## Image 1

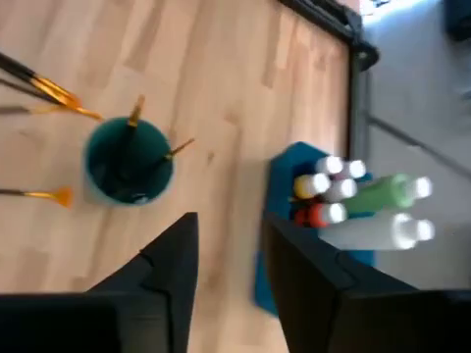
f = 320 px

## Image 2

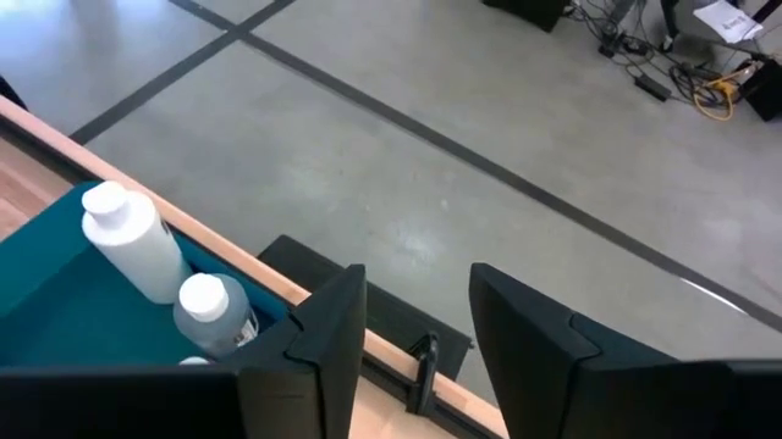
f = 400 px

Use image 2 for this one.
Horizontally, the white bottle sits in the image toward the left.
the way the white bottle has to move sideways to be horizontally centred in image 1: left.
